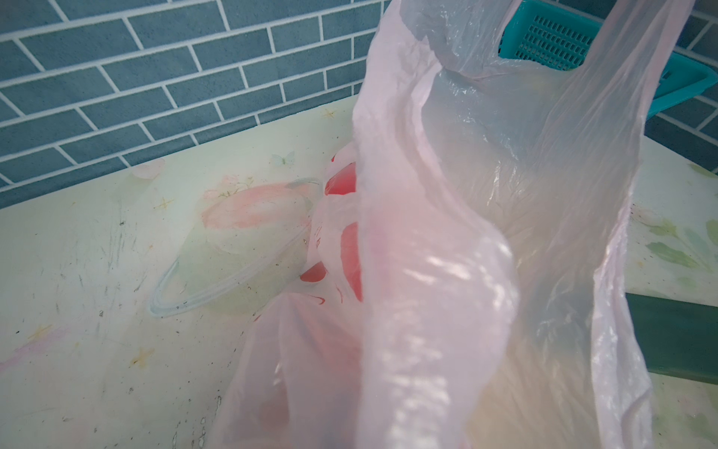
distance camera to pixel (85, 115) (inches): 15
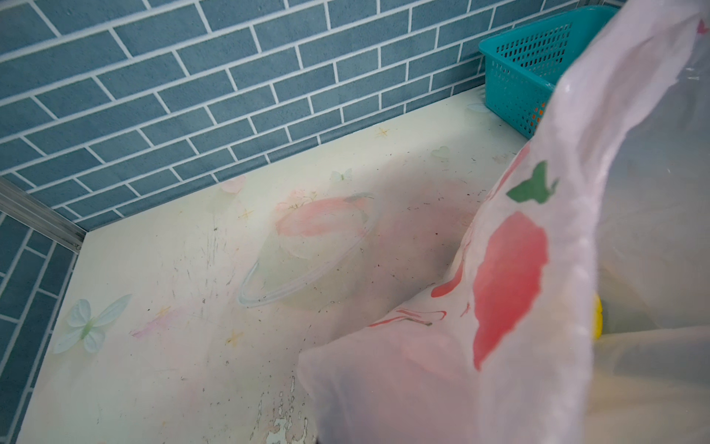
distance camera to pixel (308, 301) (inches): 14
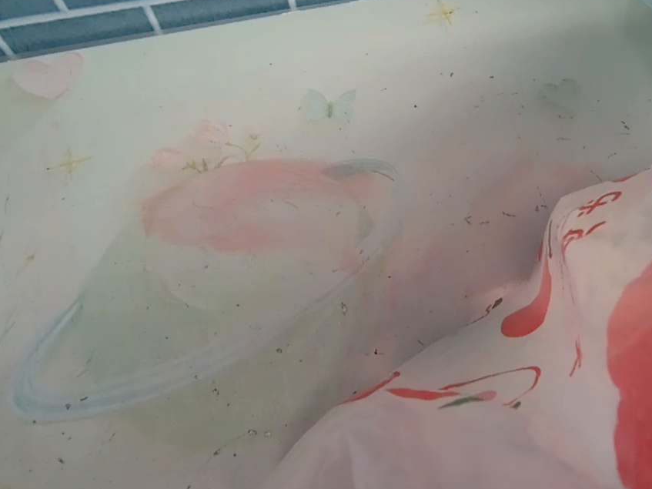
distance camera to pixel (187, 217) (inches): 16
